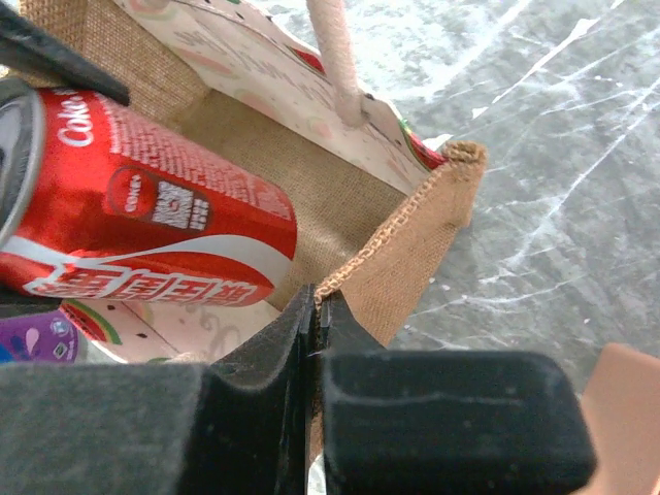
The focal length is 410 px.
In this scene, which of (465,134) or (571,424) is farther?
(465,134)

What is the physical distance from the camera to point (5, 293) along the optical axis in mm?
114

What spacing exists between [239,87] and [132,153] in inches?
6.04

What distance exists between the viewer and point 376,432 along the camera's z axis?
0.032 metres

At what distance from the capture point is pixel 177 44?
221 mm

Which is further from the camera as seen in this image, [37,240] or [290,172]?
[290,172]

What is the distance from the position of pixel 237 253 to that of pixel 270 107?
138 mm

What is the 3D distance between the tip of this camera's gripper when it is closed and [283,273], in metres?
0.040

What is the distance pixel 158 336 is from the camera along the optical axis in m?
0.178

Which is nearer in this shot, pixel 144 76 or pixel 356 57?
pixel 144 76

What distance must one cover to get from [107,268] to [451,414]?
0.114 m

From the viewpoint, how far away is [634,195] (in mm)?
249

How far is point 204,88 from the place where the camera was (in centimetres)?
27.1

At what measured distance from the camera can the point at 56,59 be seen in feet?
0.360

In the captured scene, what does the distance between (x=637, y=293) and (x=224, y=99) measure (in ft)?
0.968

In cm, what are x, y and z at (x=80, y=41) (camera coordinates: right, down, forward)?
(-12.5, -9.9, 19.5)

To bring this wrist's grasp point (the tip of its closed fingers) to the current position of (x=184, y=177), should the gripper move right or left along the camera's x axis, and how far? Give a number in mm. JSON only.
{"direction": "left", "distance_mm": 47}

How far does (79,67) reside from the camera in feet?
0.380

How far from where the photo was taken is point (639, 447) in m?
0.181

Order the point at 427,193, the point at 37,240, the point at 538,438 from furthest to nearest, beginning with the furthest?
1. the point at 427,193
2. the point at 37,240
3. the point at 538,438

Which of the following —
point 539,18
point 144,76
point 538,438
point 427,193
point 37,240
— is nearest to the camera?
point 538,438

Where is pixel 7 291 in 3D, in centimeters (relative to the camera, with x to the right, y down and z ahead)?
(-9.4, 1.3, 11.4)

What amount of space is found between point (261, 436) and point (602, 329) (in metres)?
0.271

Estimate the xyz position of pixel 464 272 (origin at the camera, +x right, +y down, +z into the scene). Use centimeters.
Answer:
(8.4, 1.9, 26.7)

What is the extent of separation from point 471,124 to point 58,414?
28.2 centimetres

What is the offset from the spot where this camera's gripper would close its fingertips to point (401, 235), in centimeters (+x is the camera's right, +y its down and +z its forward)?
(2.7, -2.0, 0.2)

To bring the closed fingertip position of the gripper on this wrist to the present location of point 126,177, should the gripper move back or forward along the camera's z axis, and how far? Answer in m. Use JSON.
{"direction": "back", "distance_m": 0.037}
